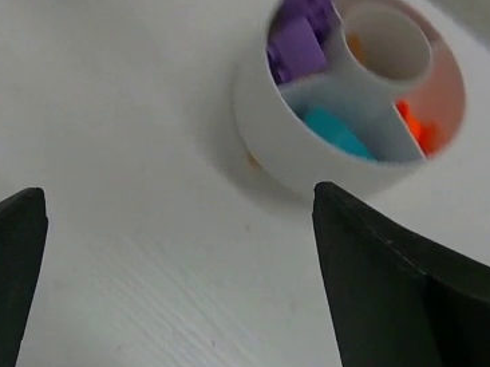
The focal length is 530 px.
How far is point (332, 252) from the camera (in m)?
0.129
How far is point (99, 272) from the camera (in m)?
0.344
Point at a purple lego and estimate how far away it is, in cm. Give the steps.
Pixel: (295, 52)
Edges: (268, 56), (317, 40)
Apparent span = sqrt((317 - 268)**2 + (56 - 40)**2) = 52 px
Physical span ~ 3.3 cm
Depth = focal length * physical span / apparent span = 530 * 3.3 / 52 = 33.6 cm
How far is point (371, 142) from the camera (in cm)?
35.1
